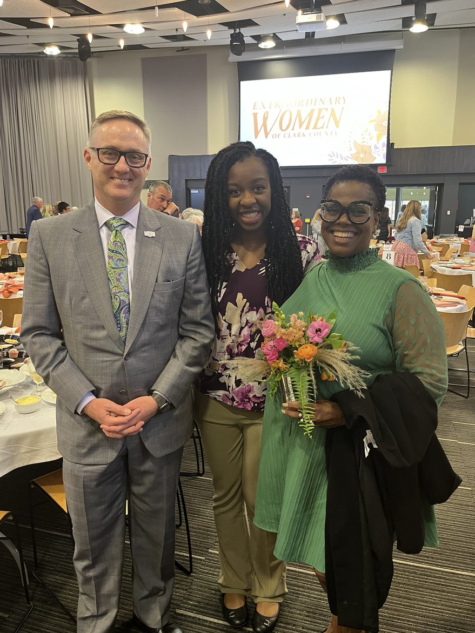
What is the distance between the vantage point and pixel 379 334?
1.40 metres

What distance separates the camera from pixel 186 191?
13.7 meters

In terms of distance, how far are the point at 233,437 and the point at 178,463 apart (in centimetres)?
23

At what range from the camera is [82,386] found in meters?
1.55

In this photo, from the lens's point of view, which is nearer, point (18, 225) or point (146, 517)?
point (146, 517)

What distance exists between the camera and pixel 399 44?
456 inches

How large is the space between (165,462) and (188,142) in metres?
13.2

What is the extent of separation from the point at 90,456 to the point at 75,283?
0.59m

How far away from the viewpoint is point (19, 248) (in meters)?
10.3

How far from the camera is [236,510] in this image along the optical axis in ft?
6.40

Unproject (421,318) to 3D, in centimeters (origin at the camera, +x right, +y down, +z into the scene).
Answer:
(52, 1, 134)

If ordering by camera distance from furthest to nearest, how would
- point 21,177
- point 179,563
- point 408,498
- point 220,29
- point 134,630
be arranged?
point 21,177 > point 220,29 > point 179,563 > point 134,630 > point 408,498

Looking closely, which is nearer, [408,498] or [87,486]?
[408,498]

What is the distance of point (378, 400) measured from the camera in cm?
132

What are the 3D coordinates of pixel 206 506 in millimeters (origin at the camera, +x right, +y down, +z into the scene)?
(-188, 1160, 2892)

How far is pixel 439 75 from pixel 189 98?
264 inches

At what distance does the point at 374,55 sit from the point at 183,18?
5.03m

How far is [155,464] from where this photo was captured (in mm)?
1711

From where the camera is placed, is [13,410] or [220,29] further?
[220,29]

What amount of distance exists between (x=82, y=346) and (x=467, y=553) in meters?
2.26

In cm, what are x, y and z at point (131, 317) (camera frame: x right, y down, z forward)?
(-35, 0, 156)

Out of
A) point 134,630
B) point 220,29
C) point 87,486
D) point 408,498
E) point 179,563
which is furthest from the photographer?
point 220,29

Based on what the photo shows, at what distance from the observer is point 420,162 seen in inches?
481
